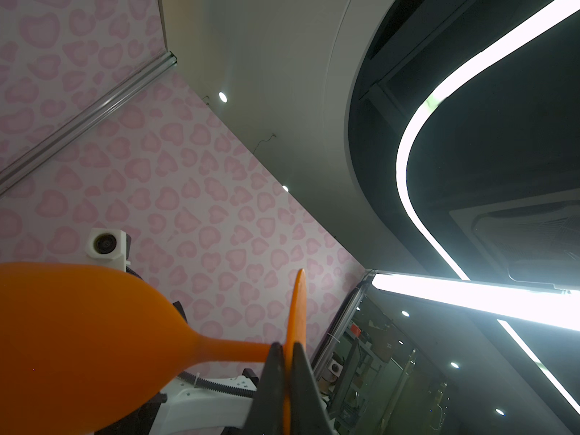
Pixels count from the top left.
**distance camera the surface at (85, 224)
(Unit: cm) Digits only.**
67.0

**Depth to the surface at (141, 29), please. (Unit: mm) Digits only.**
642

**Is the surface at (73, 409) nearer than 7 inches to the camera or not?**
Yep.

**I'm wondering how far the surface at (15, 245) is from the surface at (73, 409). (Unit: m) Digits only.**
0.800

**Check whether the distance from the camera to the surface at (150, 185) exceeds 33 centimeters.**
Yep.

